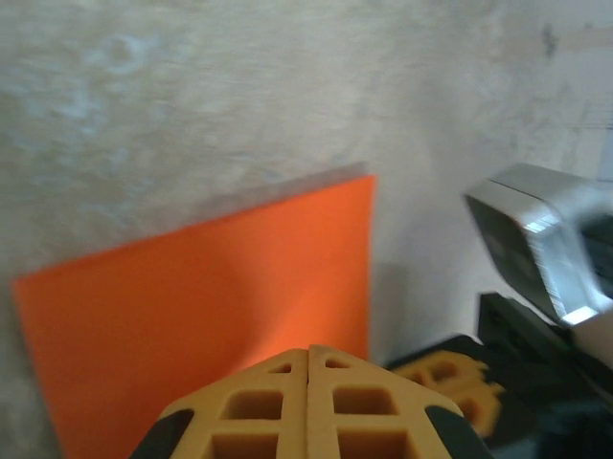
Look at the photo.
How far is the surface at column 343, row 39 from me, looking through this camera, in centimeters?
approximately 10.3 cm
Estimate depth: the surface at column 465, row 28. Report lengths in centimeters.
approximately 15.3 cm
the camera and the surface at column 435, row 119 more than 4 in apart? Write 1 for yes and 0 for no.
1
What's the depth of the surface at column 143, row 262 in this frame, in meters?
approximately 0.075 m
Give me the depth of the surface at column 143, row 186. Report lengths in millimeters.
approximately 72 mm
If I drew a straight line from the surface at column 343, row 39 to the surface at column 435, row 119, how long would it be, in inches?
approximately 2.5 in
